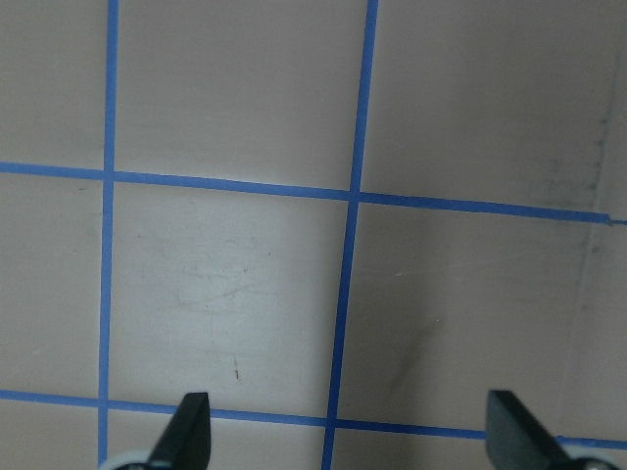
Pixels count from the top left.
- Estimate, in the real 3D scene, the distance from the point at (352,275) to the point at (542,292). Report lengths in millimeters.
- 193mm
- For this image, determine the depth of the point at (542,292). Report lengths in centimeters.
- 45.9cm
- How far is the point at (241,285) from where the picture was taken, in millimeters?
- 461mm
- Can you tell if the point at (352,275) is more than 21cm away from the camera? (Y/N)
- Y
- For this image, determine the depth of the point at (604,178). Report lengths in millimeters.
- 442mm
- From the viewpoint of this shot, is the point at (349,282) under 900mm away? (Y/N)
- Y
